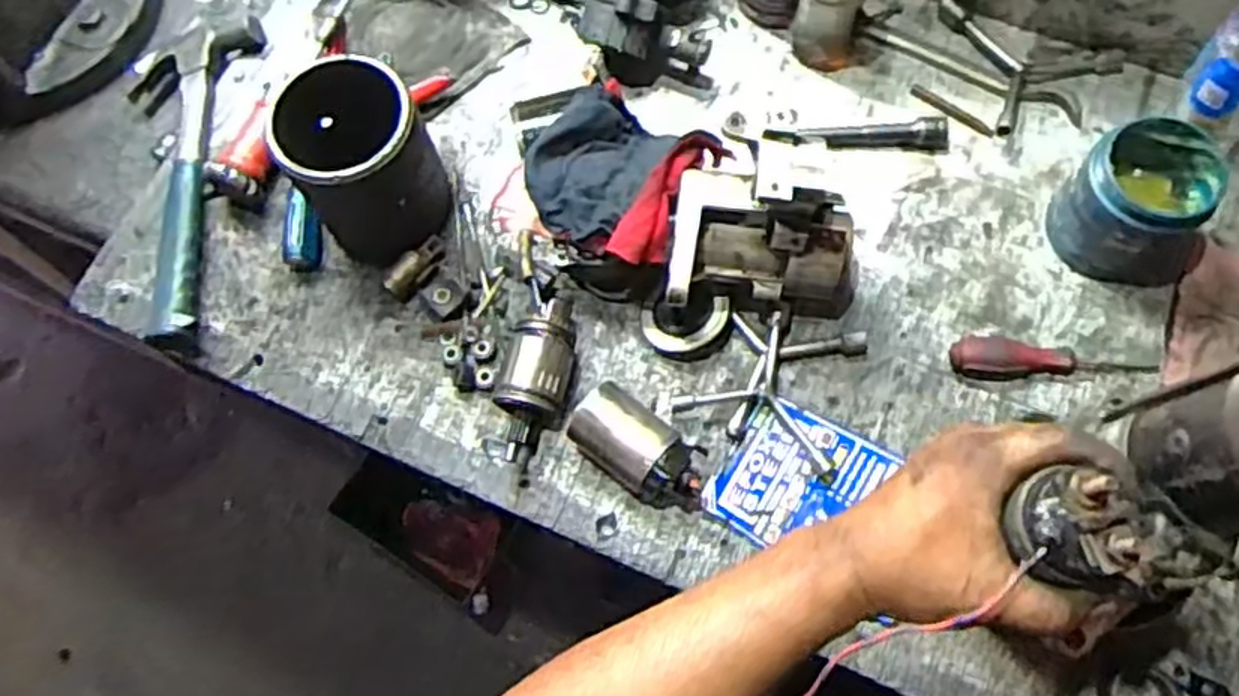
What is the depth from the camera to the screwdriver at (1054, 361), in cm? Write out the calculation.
Edge pixels: (949, 364), (1156, 364)
Real size parallel to the image plane ≈ 15.9 cm
Size in the image = 1156 − 949 = 207 px
Focal length ≈ 880 px
Distance = focal length × real size ÷ size in the image = 880 × 15.9 ÷ 207 = 67.6 cm
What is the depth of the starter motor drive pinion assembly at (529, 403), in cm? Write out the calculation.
Edge pixels: (568, 299), (506, 460)
Real size parallel to the image plane ≈ 13.3 cm
Size in the image = √((568 − 506)² + (460 − 299)²) = 173 px
Distance = focal length × real size ÷ size in the image = 880 × 13.3 ÷ 173 = 67.7 cm
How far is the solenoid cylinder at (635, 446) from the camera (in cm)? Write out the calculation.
Edge pixels: (572, 411), (699, 508)
Real size parallel to the image plane ≈ 11.9 cm
Size in the image = √((699 − 572)² + (508 − 411)²) = 160 px
Distance = focal length × real size ÷ size in the image = 880 × 11.9 ÷ 160 = 65.5 cm
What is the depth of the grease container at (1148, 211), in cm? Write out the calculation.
Edge pixels: (1181, 120), (1092, 278)
Real size parallel to the image plane ≈ 14.2 cm
Size in the image = √((1181 − 1092)² + (278 − 120)²) = 181 px
Distance = focal length × real size ÷ size in the image = 880 × 14.2 ÷ 181 = 69.0 cm
